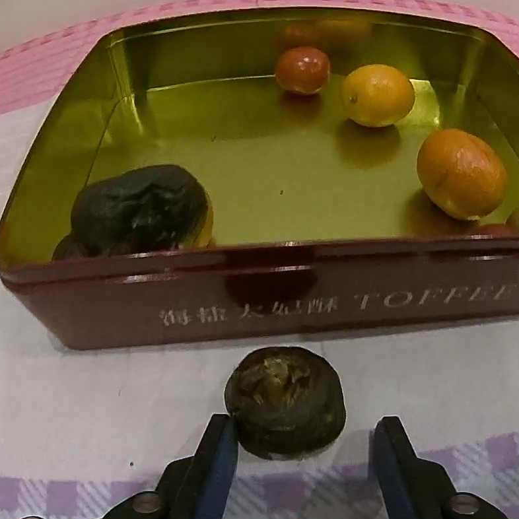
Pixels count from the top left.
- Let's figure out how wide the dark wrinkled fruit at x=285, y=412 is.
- About 3.4 centimetres
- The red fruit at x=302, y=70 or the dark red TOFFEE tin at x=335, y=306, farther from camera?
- The red fruit
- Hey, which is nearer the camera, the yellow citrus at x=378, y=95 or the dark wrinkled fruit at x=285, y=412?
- The dark wrinkled fruit
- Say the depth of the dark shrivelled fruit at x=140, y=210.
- About 8.9 centimetres
